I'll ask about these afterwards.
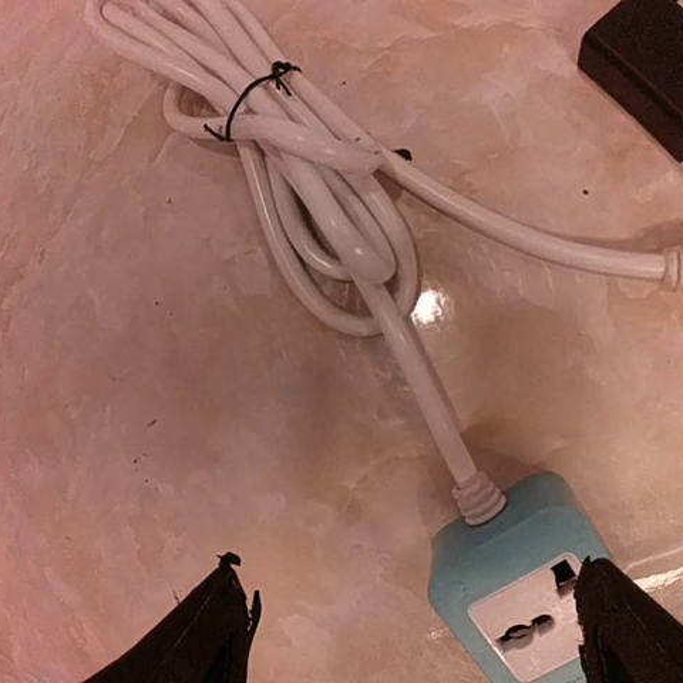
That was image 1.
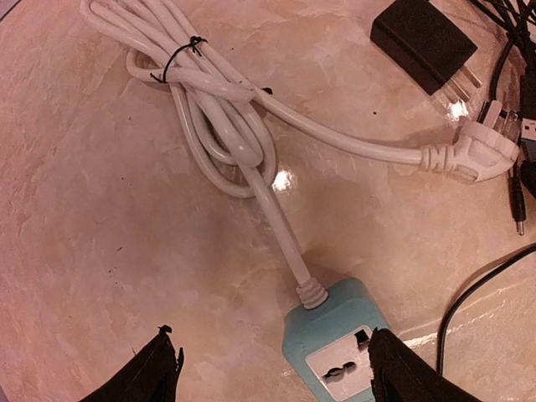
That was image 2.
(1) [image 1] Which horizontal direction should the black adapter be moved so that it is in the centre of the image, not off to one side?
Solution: Left
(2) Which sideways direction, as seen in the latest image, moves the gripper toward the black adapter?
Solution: Right
